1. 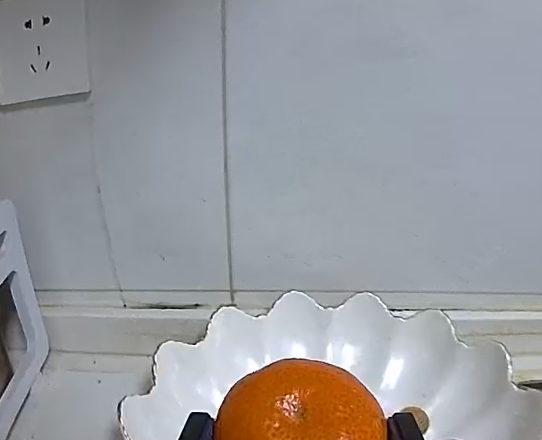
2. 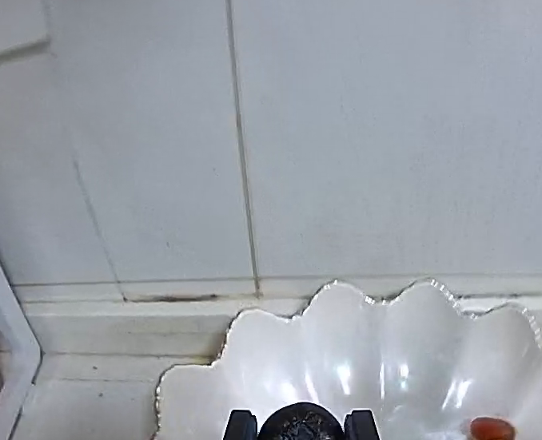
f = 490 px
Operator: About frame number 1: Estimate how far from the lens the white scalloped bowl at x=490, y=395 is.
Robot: It's about 32.6 centimetres away.
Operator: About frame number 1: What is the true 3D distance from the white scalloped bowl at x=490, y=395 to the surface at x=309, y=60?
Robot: Roughly 28.7 centimetres.
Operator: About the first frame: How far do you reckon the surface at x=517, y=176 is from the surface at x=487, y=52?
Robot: About 11.1 centimetres, straight-line.
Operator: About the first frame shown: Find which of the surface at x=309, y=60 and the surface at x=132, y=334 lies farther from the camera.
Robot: The surface at x=132, y=334, it's more distant.
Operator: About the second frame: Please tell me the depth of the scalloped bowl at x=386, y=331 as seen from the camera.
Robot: About 31.0 centimetres.
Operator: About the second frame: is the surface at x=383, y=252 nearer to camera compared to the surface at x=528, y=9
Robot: No.
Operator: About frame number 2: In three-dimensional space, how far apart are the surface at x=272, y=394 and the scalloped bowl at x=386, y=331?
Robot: About 8.6 centimetres, straight-line.
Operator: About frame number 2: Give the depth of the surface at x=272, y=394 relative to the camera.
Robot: The depth is 28.5 centimetres.
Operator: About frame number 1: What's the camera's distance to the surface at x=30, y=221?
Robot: 41.3 centimetres or so.
